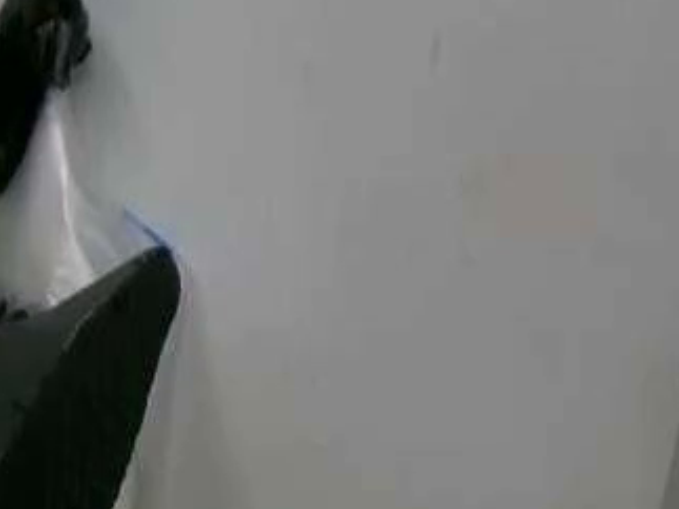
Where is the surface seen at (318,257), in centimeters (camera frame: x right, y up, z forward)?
(-1.4, -0.2, 48.9)

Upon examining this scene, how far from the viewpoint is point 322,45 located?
50.0 centimetres

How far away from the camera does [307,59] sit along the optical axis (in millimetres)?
499

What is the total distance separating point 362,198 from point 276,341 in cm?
9.8

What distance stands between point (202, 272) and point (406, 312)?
145 mm

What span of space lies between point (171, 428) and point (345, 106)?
20.8 cm

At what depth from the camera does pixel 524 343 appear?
48.8 cm

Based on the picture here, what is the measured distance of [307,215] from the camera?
491 mm

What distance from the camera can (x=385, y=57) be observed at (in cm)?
50.0

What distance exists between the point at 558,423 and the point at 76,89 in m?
0.386

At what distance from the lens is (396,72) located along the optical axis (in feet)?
1.637

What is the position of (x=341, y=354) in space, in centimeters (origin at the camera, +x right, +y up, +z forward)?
(0.3, -5.3, 48.5)

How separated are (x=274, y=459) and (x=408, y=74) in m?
0.228

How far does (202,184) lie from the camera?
491mm

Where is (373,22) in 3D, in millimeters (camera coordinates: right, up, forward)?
(26, 128, 501)

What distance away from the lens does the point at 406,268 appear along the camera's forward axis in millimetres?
490

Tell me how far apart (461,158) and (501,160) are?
0.030 m

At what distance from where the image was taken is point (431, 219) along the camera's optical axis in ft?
1.616
